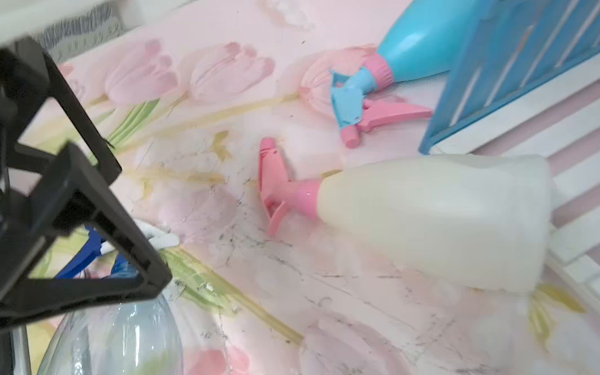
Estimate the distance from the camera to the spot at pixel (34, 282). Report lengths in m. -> 0.116 m
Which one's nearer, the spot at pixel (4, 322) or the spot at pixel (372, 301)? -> the spot at pixel (4, 322)
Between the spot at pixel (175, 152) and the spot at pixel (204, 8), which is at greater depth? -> the spot at pixel (204, 8)
